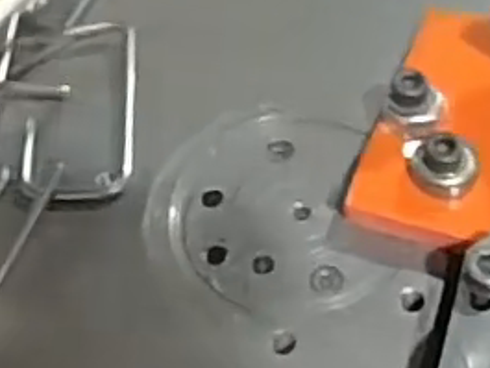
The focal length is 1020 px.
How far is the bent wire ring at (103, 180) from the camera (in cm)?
47.7
